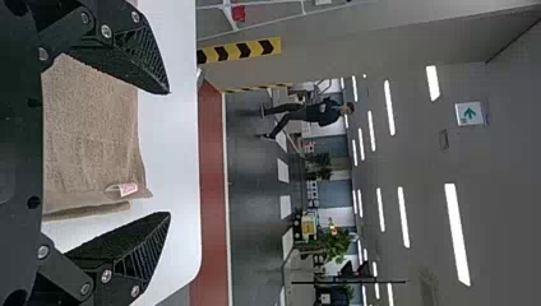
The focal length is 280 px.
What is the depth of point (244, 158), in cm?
397.6
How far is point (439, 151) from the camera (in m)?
3.92
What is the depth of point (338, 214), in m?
11.85
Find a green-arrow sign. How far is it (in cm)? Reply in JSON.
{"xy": [468, 114], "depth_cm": 272.4}
